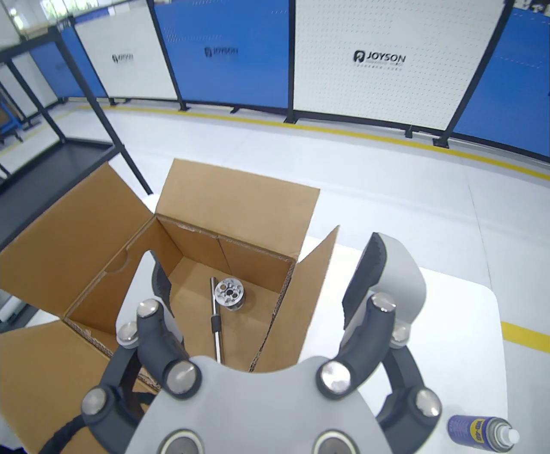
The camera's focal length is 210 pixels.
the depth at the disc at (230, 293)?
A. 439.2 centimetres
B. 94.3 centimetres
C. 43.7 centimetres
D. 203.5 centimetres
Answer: C
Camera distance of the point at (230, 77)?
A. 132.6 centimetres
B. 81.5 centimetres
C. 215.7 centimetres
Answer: C
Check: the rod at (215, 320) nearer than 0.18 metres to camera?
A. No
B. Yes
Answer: A
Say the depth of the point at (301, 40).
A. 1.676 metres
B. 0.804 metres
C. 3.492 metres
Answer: A
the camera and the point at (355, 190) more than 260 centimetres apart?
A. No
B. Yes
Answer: A
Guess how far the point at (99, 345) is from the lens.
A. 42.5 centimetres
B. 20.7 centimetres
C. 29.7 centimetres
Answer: C
